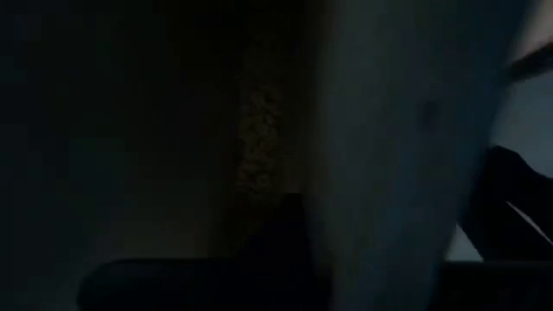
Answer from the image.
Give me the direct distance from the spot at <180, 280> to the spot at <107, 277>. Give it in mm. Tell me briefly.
Roughly 9 millimeters in a straight line.

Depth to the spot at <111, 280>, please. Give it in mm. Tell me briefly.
The camera is 34 millimeters from the spot at <111, 280>.

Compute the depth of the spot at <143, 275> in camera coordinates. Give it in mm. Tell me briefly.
The spot at <143, 275> sits about 34 millimeters away.

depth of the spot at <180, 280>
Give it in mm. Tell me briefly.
Roughly 34 millimeters from the viewpoint.

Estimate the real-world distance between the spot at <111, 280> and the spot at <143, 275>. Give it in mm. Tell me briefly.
It comes to 4 millimeters.

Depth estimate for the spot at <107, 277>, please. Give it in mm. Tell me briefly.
Looks like 34 millimeters.

